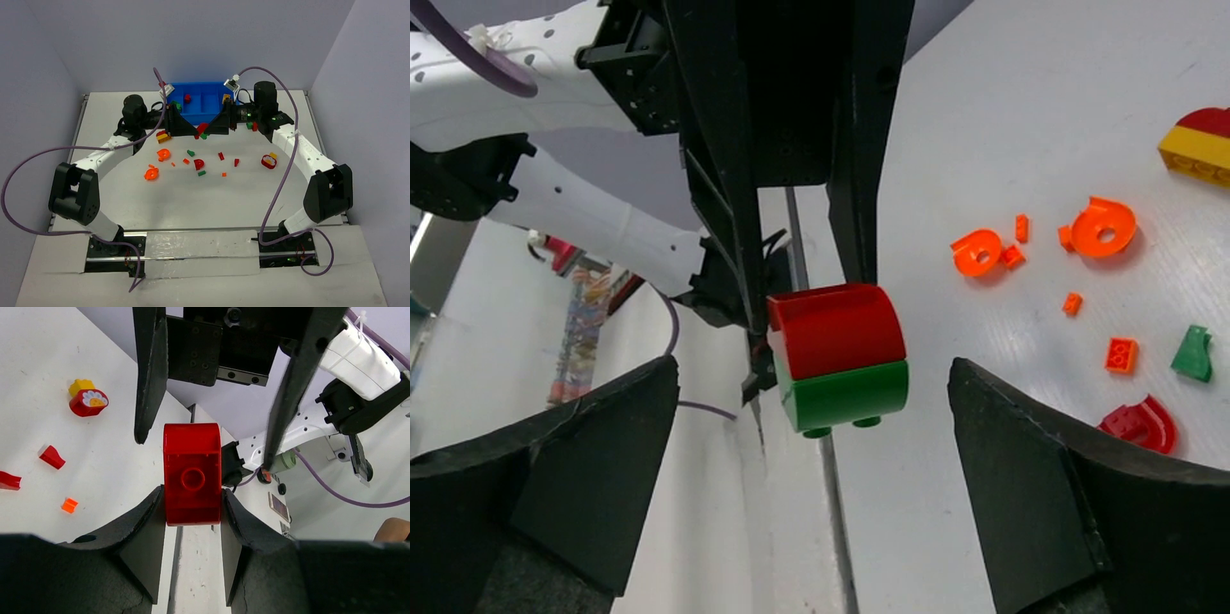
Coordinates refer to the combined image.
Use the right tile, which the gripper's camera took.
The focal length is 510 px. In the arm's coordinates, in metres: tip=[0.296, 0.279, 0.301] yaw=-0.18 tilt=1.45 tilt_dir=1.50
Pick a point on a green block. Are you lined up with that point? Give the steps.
Green block: pixel (852, 396)
Spot straight below the gripper: (812, 366)
Gap right in the picture ≈ 0.016 m
Gap up in the picture ≈ -0.012 m
Picture right, in the arm's axes = (cos(yaw), sin(yaw)) = (cos(-0.18), sin(-0.18)) = (0.984, -0.179)
Picture up, in the arm's axes = (-sin(yaw), cos(yaw)) = (0.179, 0.984)
Move = gap right · picture right + gap up · picture up = 0.016 · (0.984, -0.179) + (-0.012) · (0.179, 0.984) = (0.014, -0.015) m
New position = tip + move = (0.296, 0.279) + (0.014, -0.015) = (0.310, 0.264) m
Distance to move = √(0.014² + (-0.015)²) = 0.021 m
Lined up (within 0.02 m)? 0.021 ≥ 0.02, so no
